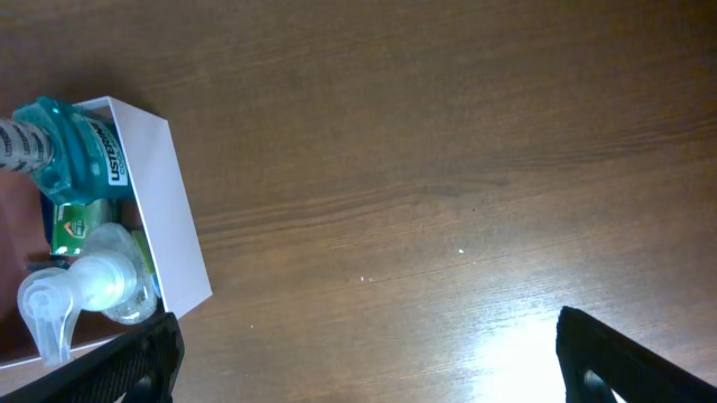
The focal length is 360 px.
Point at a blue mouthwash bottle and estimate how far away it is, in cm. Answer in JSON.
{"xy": [61, 143], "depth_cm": 24.5}
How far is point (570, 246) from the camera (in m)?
0.388
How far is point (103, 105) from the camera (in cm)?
29.4
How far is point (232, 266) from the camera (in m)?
0.383
